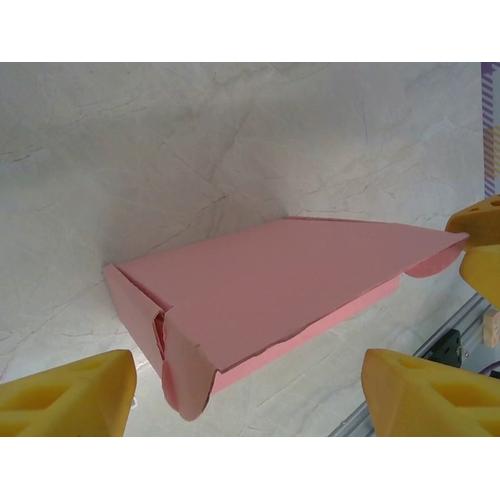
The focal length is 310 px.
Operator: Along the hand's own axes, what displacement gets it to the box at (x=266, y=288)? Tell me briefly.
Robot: Estimate: 0.7 centimeters to the right, 0.6 centimeters up and 3.3 centimeters forward.
